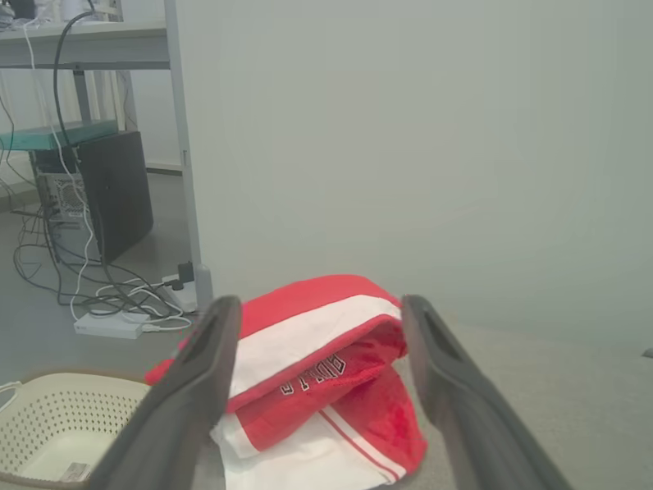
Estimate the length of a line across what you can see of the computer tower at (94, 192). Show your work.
Physical size ≈ 44.2 cm
Endpoints: (84, 142), (108, 262)
Size in pixels = √((108 − 84)² + (262 − 142)²) = 122 px
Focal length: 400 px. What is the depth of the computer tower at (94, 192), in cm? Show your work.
Distance from the camera = focal length × physical size / size in pixels = 400 × 44.2 / 122 = 144.9 cm
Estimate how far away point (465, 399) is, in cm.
7.4
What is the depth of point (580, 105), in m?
0.609
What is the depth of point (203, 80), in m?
0.785
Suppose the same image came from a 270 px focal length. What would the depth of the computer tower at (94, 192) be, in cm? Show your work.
Distance from the camera = focal length × physical size / size in pixels = 270 × 44.2 / 122 = 97.8 cm
